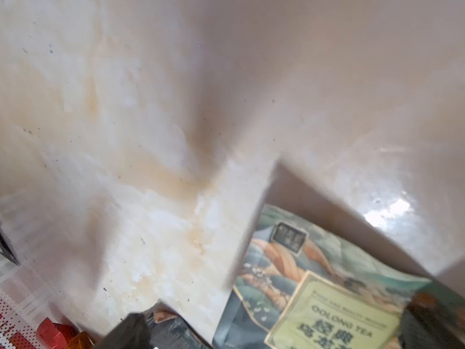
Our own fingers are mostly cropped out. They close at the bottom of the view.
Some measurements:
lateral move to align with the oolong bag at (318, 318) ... 1.7 cm right
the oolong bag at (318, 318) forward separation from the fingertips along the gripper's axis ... 1.3 cm
